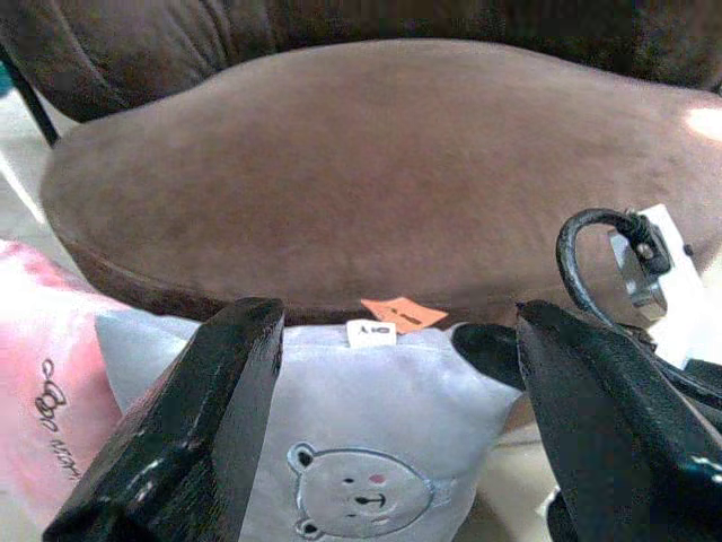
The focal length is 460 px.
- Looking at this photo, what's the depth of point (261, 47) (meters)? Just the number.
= 0.648
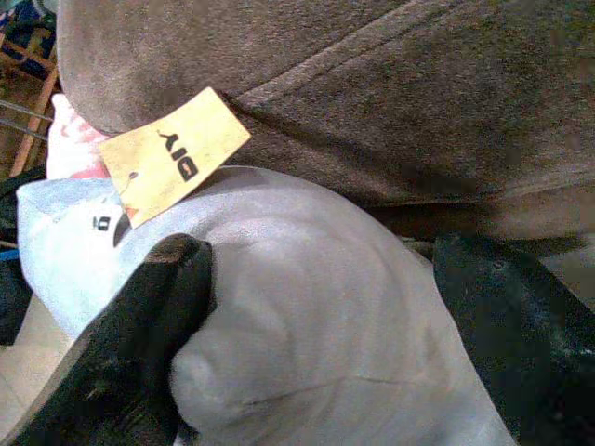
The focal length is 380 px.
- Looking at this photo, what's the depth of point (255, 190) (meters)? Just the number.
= 0.129
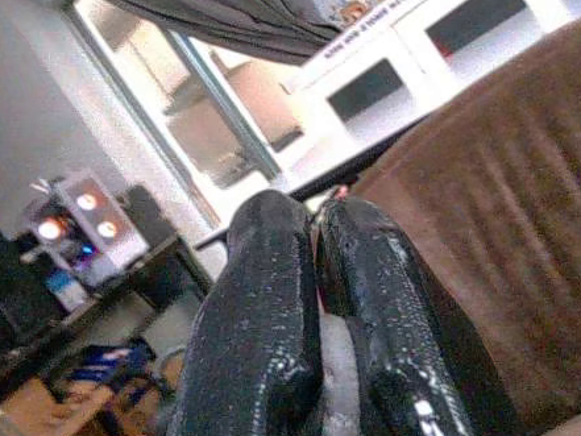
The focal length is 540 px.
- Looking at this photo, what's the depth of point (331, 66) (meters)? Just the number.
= 1.488
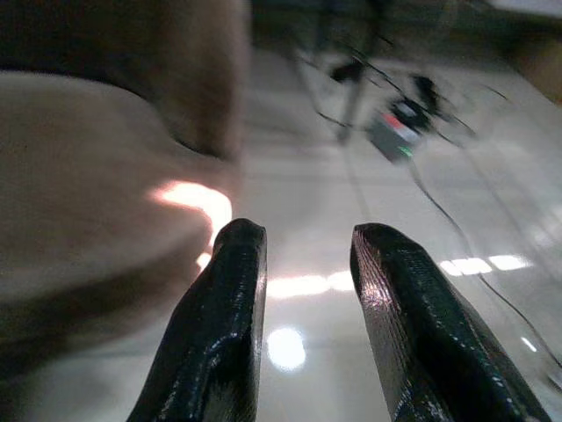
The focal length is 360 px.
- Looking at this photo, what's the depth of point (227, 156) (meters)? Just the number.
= 0.644
